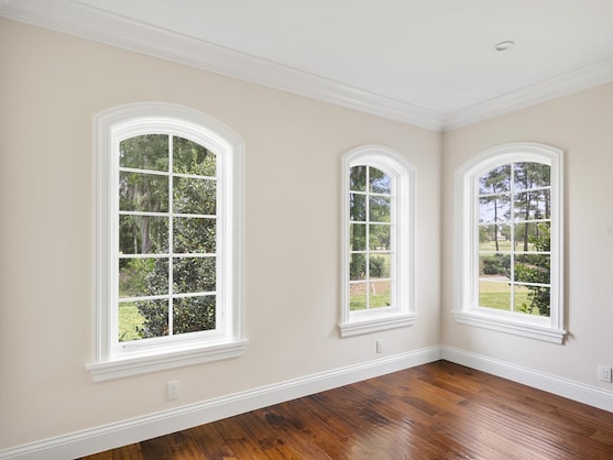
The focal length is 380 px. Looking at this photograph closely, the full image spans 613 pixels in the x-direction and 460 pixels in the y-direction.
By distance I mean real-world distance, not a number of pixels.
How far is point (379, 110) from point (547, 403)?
118 inches

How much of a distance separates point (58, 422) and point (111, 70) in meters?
2.25

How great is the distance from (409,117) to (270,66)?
69.2 inches

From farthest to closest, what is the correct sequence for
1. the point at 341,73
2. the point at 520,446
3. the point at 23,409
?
the point at 341,73 > the point at 520,446 > the point at 23,409

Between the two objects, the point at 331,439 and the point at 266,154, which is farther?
the point at 266,154

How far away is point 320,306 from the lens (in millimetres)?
3418

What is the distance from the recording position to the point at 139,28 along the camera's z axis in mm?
2458

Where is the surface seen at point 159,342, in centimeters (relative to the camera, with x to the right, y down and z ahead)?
(-108, 82, 272)

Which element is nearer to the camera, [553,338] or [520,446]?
[520,446]

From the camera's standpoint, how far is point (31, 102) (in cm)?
220

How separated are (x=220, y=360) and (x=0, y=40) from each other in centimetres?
247

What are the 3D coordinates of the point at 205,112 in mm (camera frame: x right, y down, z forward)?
(-763, -881, 2821)

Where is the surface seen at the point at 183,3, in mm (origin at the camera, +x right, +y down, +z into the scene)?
(-741, -1357, 2248)

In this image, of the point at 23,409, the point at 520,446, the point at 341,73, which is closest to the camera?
the point at 23,409

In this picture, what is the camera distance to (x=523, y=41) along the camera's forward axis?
8.89ft

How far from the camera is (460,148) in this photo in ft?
13.9

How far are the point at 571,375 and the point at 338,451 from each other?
2246 millimetres

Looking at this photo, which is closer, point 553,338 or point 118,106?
point 118,106

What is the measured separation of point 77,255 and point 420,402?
2862mm

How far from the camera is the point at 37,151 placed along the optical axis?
222 centimetres

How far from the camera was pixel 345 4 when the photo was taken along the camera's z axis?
228cm

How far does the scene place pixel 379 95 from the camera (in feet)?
12.1

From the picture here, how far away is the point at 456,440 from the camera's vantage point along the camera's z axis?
103 inches
